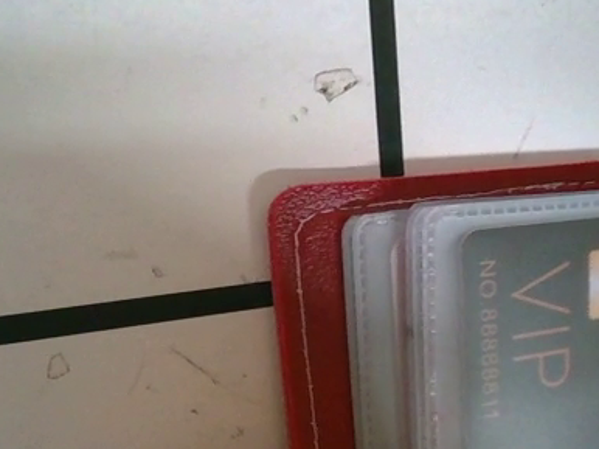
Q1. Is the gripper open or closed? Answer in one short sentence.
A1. I can't tell, because no gripper is visible in the photo.

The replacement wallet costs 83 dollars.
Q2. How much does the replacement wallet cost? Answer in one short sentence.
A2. The replacement wallet costs 83 dollars.

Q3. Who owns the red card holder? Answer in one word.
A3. Unknown

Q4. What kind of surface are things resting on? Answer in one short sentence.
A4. They are resting on a white tiled surface with dark lines between the tiles.

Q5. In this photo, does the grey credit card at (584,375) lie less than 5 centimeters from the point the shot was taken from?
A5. Nope

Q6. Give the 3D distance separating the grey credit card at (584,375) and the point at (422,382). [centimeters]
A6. About 2.9 centimeters

